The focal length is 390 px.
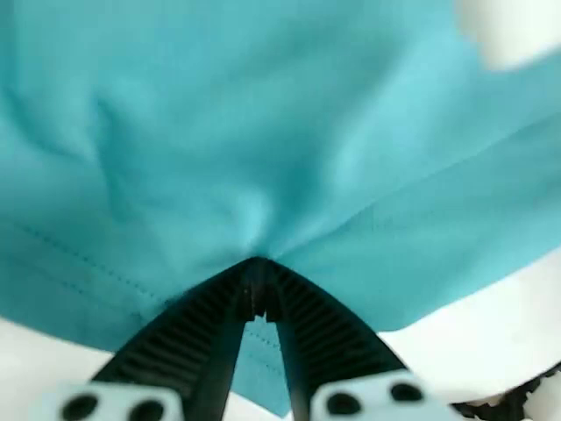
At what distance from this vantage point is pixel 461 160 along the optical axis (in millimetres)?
124

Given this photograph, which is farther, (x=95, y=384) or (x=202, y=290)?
(x=202, y=290)

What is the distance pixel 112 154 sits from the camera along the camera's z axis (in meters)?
0.101

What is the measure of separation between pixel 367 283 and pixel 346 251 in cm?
1.5

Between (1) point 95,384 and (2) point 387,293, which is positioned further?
(2) point 387,293

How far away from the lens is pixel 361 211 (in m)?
0.129

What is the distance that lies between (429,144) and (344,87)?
3.4 cm

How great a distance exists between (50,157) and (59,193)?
0.033 ft

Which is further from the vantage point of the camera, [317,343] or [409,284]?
[409,284]

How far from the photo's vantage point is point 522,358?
181mm

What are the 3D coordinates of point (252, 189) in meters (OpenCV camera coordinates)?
(-0.008, -0.006, 0.115)

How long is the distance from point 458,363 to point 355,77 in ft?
0.453

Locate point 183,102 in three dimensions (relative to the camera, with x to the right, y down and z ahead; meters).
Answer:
(-0.024, -0.026, 0.097)

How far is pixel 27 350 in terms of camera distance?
12.0 cm

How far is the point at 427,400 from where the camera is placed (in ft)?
0.247

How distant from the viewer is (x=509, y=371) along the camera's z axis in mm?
186

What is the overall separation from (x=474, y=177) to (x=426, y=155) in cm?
2.1

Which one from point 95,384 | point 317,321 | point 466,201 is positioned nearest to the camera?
point 95,384

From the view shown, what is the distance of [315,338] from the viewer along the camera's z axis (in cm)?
9.4

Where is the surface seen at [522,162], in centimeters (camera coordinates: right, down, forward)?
(7.7, -1.5, 12.6)

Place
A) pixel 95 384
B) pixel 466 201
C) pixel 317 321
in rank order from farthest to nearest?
pixel 466 201 → pixel 317 321 → pixel 95 384

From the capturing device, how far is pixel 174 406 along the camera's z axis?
73 millimetres

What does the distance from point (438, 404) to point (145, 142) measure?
88 millimetres
